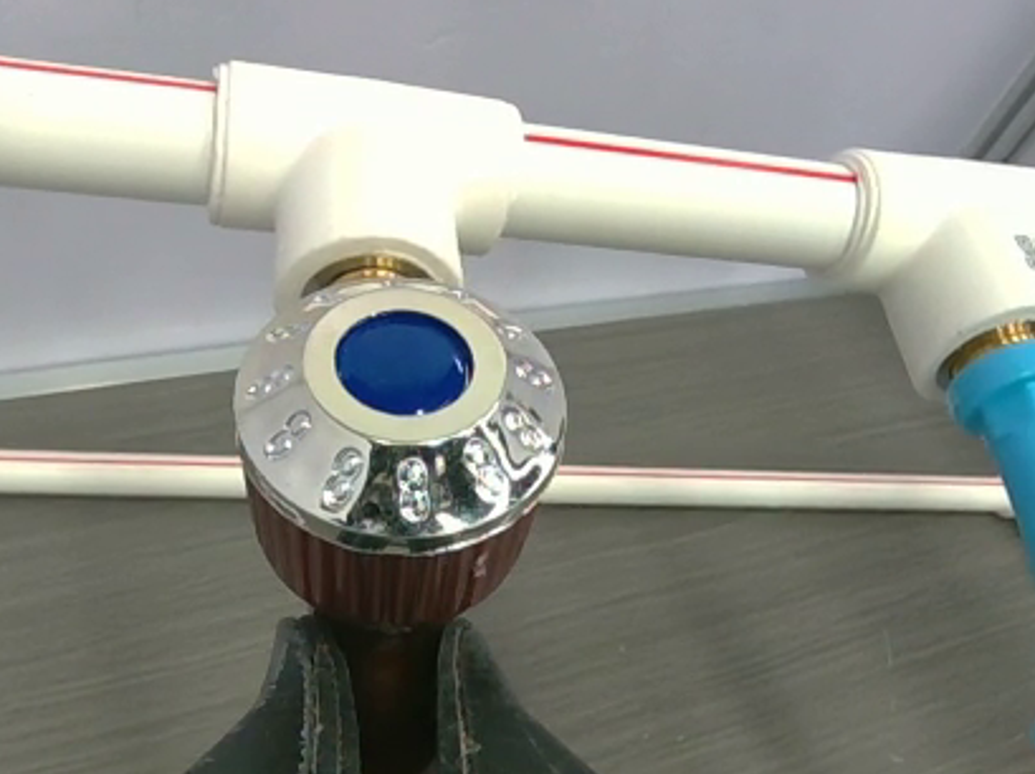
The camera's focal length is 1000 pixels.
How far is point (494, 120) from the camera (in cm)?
20.9
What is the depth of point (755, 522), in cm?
69.9
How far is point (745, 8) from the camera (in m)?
0.63
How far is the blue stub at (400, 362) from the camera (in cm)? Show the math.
Physical size ~ 1.5 cm
Edges: (335, 362), (471, 362)
Apparent size = 471 - 335 = 136 px
Depth = focal length * physical size / apparent size = 1000 * 1.5 / 136 = 11.0 cm
